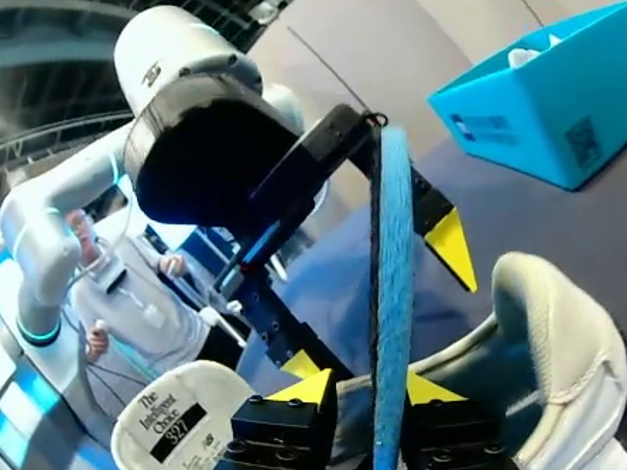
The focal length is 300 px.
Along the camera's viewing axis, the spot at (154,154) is 0.100 m out.
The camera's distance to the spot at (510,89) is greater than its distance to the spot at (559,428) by 0.167 m.
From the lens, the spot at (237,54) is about 0.177 m away.
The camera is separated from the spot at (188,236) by 1.838 m.
